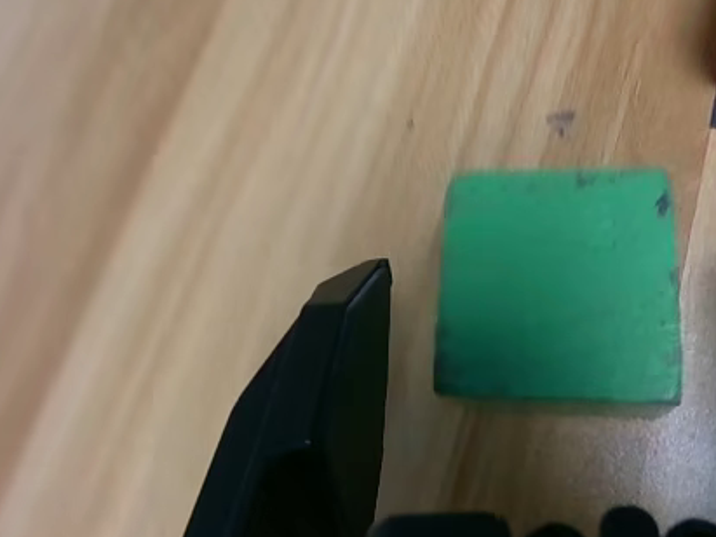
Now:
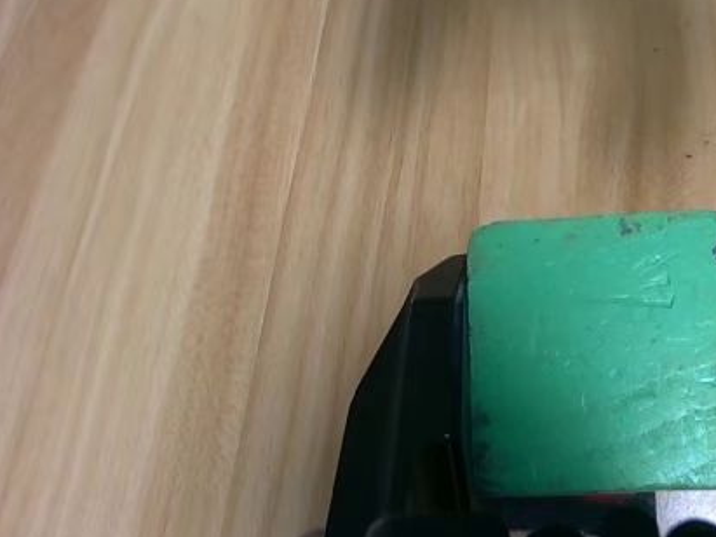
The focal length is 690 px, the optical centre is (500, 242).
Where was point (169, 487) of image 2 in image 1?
[424, 75]
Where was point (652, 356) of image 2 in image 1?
moved
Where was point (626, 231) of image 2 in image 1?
moved
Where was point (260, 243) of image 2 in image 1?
out of view
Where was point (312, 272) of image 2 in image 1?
out of view
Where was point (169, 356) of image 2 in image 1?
out of view
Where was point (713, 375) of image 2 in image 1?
moved
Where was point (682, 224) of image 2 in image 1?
moved
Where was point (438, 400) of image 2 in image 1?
on the gripper
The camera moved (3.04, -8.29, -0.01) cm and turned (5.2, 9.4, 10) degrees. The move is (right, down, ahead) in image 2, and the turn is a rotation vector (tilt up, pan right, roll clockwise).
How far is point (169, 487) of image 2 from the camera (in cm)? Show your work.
In image 1: (424, 75)
Lens distortion: small
Without the rotation = (424, 75) rotated by (-5.2, -9.4, -10) degrees = (286, 161)
Parallax in y = 161 - 487 = -326 px
Pixels from centre = 161 - 242 = -81 px
Depth = (focal length * move down - pixels from centre * move ahead) / parallax = (690 * (-8.29) - (-81) * (-0.01)) / (-326) = (-5720.1 - 0.81) / (-326) = -5720.91 / (-326) = 17.5 cm
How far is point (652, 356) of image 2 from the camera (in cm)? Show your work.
In image 1: it moved, so can't triangulate
Depth by eye: about 10.7 cm
